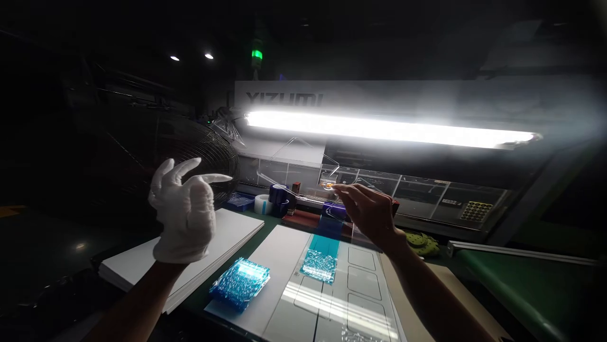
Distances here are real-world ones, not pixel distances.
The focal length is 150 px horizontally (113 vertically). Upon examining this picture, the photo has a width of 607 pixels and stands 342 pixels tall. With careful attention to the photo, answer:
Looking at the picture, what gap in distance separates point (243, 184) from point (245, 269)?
2.326 feet

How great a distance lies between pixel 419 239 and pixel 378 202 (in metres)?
0.970

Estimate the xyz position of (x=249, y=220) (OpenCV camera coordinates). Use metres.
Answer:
(-0.304, 0.389, 0.867)

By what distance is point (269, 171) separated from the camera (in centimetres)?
102.7

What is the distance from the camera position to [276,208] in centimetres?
96.8

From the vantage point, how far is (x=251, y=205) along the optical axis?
40.57 inches

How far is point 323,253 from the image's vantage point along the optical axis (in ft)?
2.275

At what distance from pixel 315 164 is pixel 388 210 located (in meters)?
0.735

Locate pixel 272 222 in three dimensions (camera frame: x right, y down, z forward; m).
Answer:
(-0.169, 0.401, 0.859)

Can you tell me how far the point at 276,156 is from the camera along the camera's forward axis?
980 millimetres

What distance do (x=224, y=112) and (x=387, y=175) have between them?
1078 millimetres

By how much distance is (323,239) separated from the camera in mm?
789

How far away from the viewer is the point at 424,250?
0.767m

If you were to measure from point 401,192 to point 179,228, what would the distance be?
3.237ft

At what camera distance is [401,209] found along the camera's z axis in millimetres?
854

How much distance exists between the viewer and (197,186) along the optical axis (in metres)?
0.155

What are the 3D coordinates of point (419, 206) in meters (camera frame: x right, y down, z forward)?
(0.678, 0.273, 0.838)
